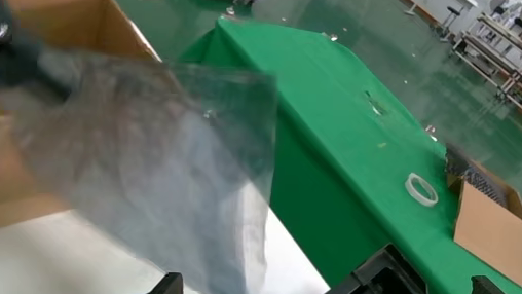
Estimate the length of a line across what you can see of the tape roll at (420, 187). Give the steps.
Actual size: about 9.8 cm
Opposite edges: (406, 179), (437, 203)
Size in pixels = sqrt((437 - 406)^2 + (203 - 179)^2) = 39 px
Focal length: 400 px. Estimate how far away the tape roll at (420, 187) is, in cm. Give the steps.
Distance from the camera = focal length * actual size / size in pixels = 400 * 9.8 / 39 = 100.5 cm
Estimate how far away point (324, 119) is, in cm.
102.8
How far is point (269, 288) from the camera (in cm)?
52.8
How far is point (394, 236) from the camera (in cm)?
83.6
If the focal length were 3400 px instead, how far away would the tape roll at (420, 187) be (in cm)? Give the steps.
Distance from the camera = focal length * actual size / size in pixels = 3400 * 9.8 / 39 = 854.4 cm
